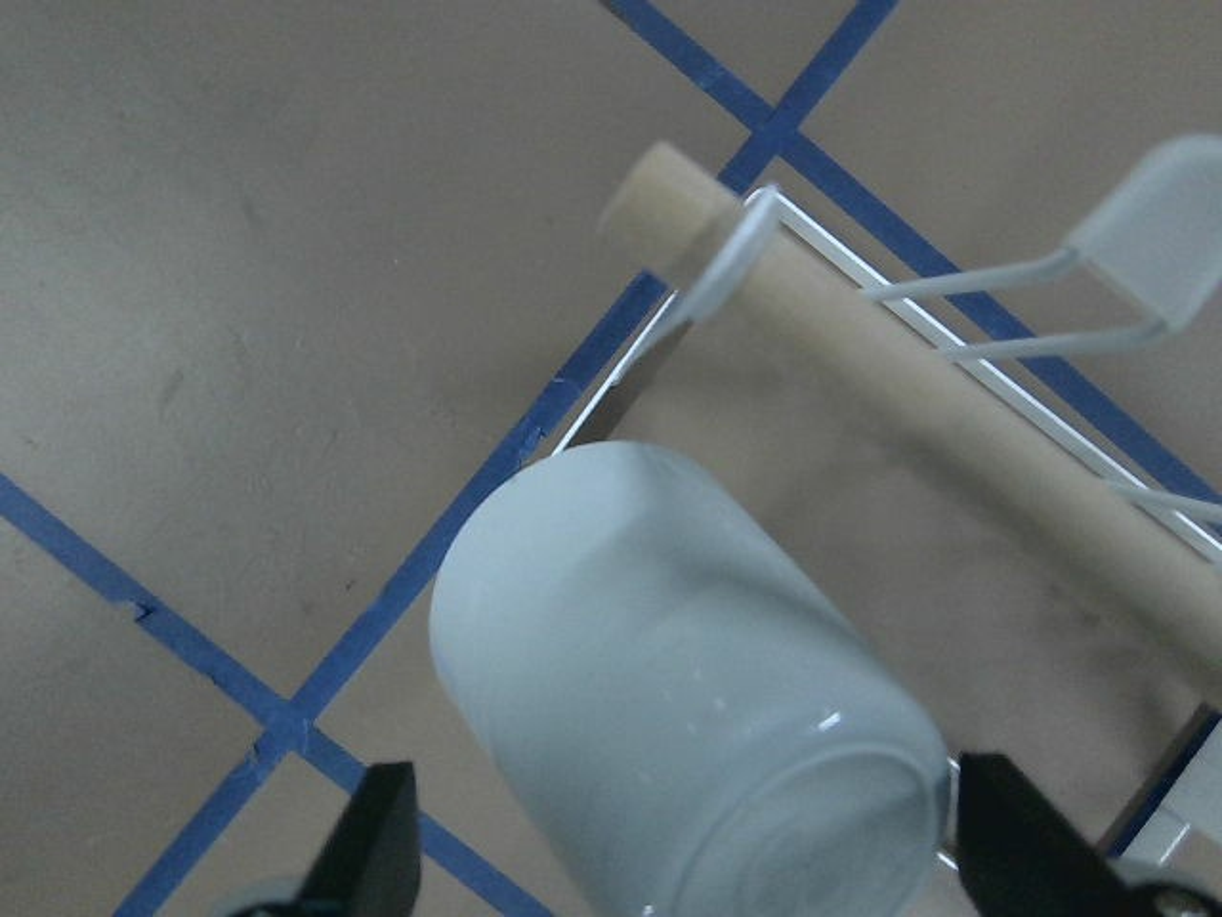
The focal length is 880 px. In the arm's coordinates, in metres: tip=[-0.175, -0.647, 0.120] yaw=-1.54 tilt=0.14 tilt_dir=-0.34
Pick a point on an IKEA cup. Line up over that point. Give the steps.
IKEA cup: at (671, 707)
Spot straight below the gripper: (682, 784)
Gap right in the picture ≈ -0.004 m
Gap up in the picture ≈ 0.022 m
Picture right, in the arm's axes = (cos(yaw), sin(yaw)) = (cos(-1.54), sin(-1.54)) = (0.031, -1.000)
Picture up, in the arm's axes = (-sin(yaw), cos(yaw)) = (1.000, 0.031)
Move = gap right · picture right + gap up · picture up = -0.004 · (0.031, -1.000) + 0.022 · (1.000, 0.031) = (0.022, 0.005) m
Target = tip + move = (-0.175, -0.647) + (0.022, 0.005) = (-0.153, -0.642) m
Length of the move = √(0.022² + 0.005²) = 0.023 m
Lined up before the move (within 0.02 m)? 0.023 ≥ 0.02, so no
